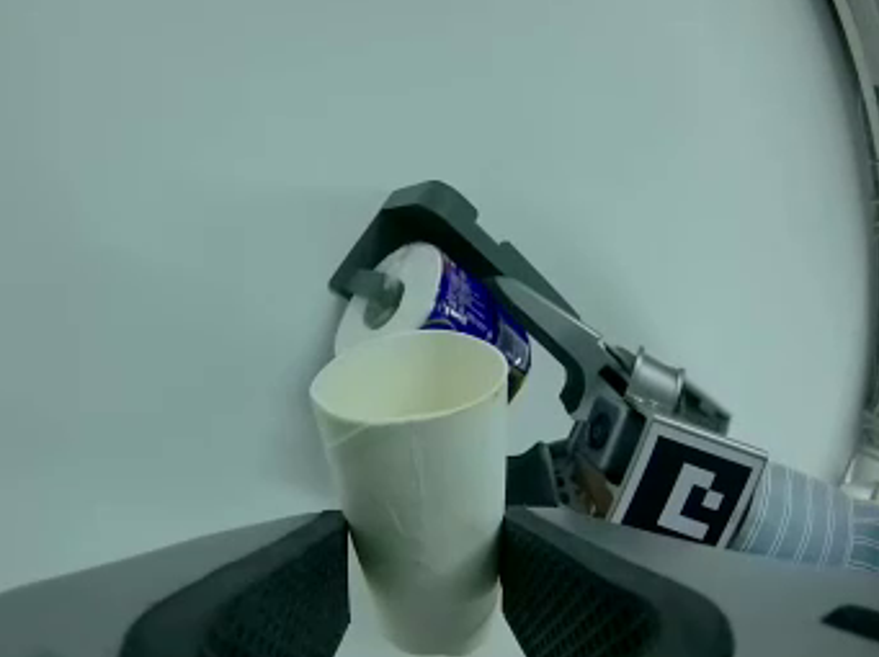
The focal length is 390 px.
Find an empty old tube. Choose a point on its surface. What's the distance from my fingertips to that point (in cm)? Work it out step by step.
Where the fingertips would meet: at (441, 500), depth ≈ 11.0 cm
Empty old tube: at (416, 439), depth ≈ 8.5 cm
Forward = object depth - fingertip depth = 8.5 - 11.0 = -2.5 cm
Right of the fingertips ≈ -0.8 cm
Down from the fingertips ≈ -2.7 cm
Total distance = √(forward² + right² + down²) = √((-2.5)² + (-0.8)² + (-2.7)²) = 3.8 cm
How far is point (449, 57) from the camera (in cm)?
31.0
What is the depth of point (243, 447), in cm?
30.7
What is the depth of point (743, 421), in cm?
70.4
